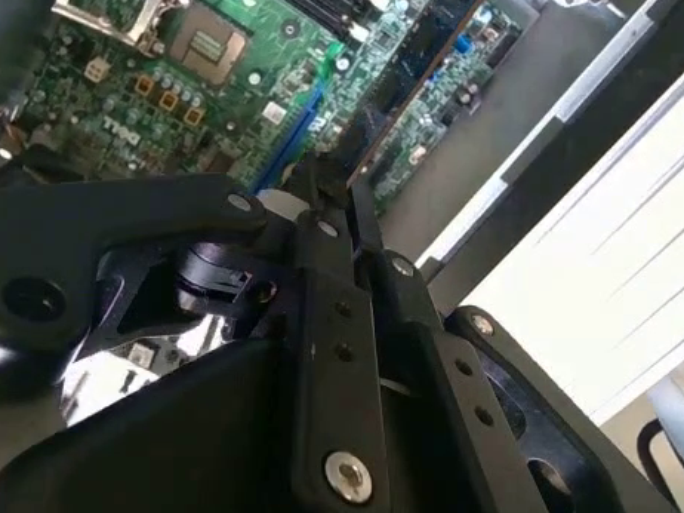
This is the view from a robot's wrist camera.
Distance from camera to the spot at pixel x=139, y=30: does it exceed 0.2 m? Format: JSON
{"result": true}
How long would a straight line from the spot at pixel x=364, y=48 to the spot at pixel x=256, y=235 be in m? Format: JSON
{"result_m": 0.278}
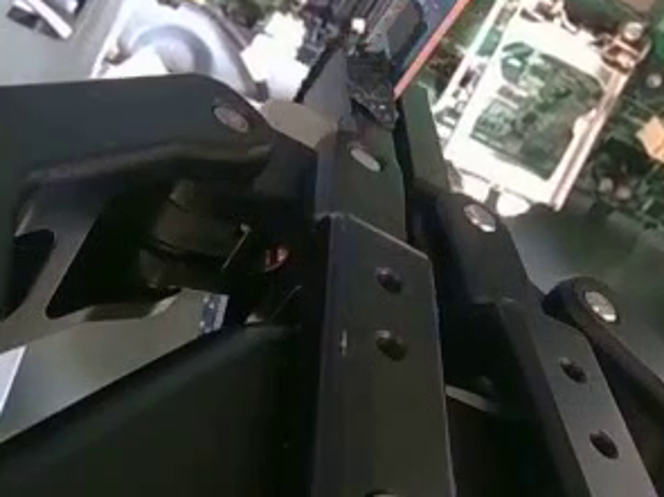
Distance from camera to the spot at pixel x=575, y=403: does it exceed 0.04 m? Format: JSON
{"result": true}
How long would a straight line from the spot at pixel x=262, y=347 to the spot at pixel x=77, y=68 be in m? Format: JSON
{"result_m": 0.152}
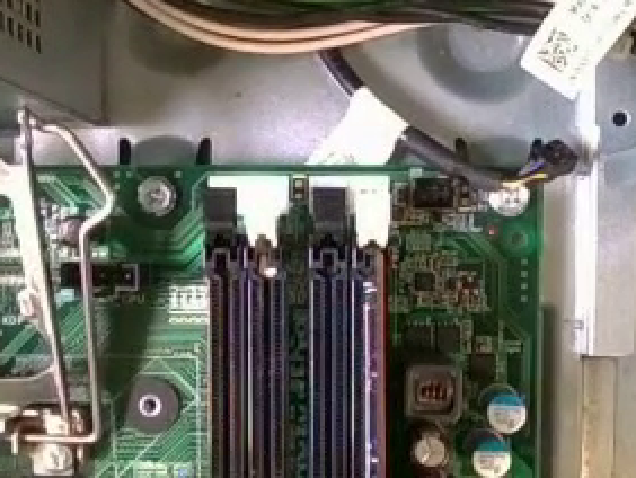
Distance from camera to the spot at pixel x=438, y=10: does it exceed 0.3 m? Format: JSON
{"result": false}
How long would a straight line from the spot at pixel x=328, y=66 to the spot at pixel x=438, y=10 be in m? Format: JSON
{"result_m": 0.025}
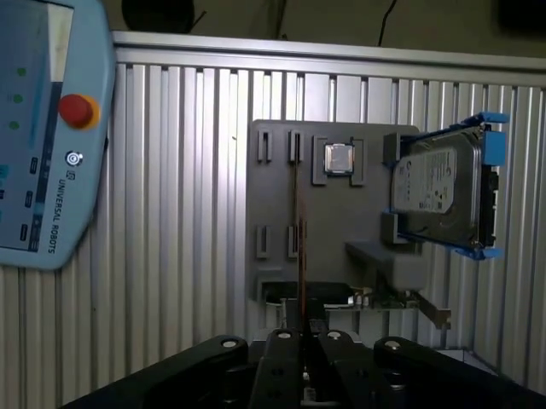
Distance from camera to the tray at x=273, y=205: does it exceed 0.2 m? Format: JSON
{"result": true}
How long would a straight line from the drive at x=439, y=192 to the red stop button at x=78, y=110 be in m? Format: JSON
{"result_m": 0.359}
